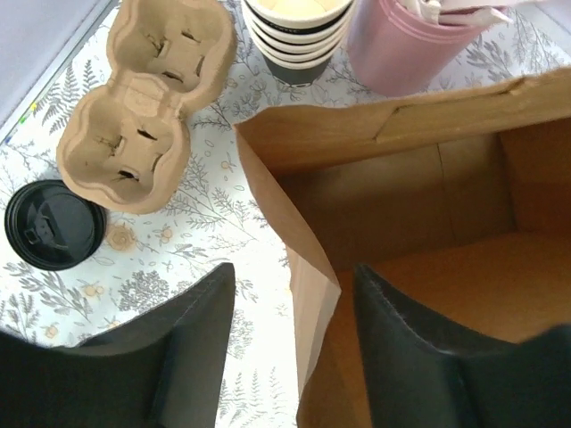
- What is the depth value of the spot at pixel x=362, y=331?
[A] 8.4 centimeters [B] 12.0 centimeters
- B
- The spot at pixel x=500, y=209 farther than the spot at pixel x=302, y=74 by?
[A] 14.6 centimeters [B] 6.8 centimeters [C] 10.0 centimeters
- B
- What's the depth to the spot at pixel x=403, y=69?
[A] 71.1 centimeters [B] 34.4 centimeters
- B
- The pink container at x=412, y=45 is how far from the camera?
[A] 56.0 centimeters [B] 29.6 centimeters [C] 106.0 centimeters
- B
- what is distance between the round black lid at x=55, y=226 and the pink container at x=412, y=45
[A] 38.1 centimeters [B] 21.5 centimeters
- A
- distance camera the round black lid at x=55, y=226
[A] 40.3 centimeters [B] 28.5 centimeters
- A
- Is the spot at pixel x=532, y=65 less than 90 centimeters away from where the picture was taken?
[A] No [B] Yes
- B
